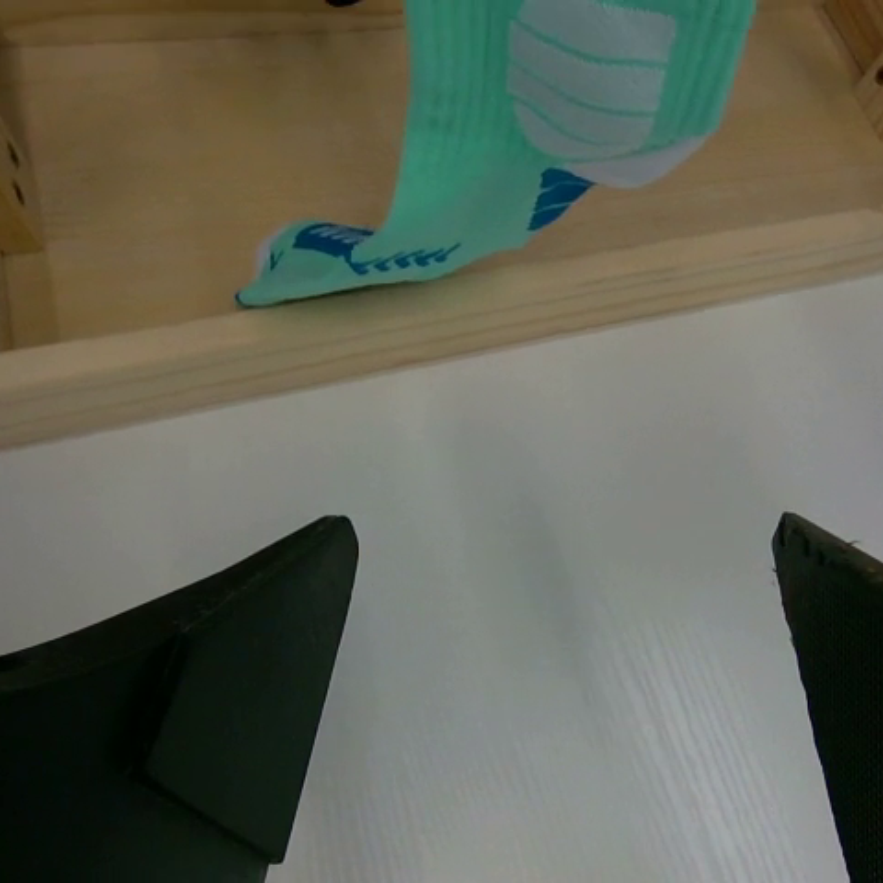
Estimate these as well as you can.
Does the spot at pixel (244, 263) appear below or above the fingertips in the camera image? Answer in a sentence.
In the camera image, the spot at pixel (244, 263) is above the fingertips.

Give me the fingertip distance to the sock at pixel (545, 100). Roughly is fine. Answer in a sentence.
From the fingertips, the distance to the sock at pixel (545, 100) comes to 12 cm.

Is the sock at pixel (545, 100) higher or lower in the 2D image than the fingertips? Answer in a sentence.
In the 2D image, the sock at pixel (545, 100) appears higher than the fingertips.

